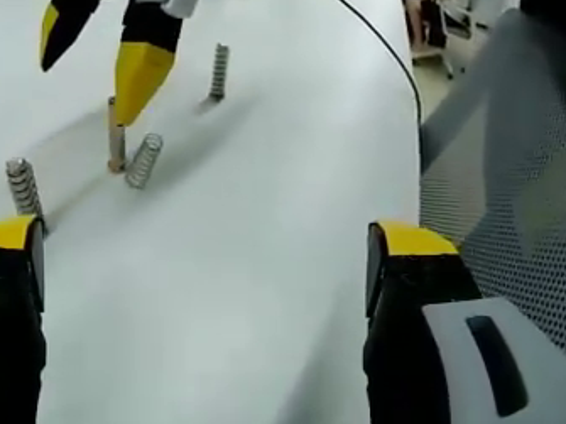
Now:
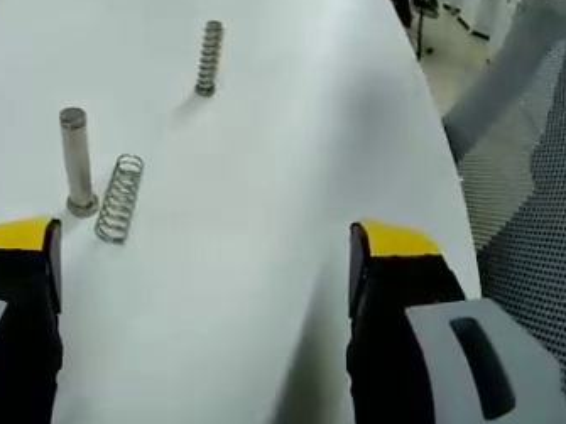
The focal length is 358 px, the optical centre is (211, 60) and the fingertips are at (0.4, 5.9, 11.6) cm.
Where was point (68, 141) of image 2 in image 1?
[109, 114]
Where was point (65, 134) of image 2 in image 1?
[110, 112]
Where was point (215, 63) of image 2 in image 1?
[224, 74]
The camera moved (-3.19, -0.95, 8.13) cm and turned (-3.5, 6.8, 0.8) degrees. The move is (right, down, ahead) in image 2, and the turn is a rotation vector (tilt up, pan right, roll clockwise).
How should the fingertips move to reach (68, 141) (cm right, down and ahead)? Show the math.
Match in image 1: (109, 114)
Lens distortion: significant, but it mostly cancels in the depth
Without the rotation = (109, 114) rotated by (3.5, -6.8, -0.8) degrees = (63, 95)
Parallax in y = 95 - 141 = -46 px
Pixels from centre = 95 - 60 = 35 px
Depth = (focal length * move down - pixels from centre * move ahead) / parallax = (358 * (-0.95) - 35 * 8.13) / (-46) = (-340.1 - 284.55) / (-46) = -624.65 / (-46) = 13.6 cm
Right of the camera ≈ -5.9 cm
Down from the camera ≈ 3.3 cm
Offset = (right, down, depth) - fingertips = (-5.9, 3.3, 13.6) - (0.4, 5.9, 11.6) = (-6.3, -2.6, 2.0) cm
Would the fingertips close on that exact spot? no
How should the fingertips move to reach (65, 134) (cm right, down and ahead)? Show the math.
Match in image 1: (110, 112)
Lens distortion: significant, but it mostly cancels in the depth
Without the rotation = (110, 112) rotated by (3.5, -6.8, -0.8) degrees = (64, 93)
Parallax in y = 93 - 134 = -41 px
Pixels from centre = 93 - 60 = 33 px
Depth = (focal length * move down - pixels from centre * move ahead) / parallax = (358 * (-0.95) - 33 * 8.13) / (-41) = (-340.1 - 268.29) / (-41) = -608.39 / (-41) = 14.8 cm
Right of the camera ≈ -6.5 cm
Down from the camera ≈ 3.3 cm
Offset = (right, down, depth) - fingertips = (-6.5, 3.3, 14.8) - (0.4, 5.9, 11.6) = (-6.9, -2.6, 3.2) cm
Would the fingertips close on that exact spot? no
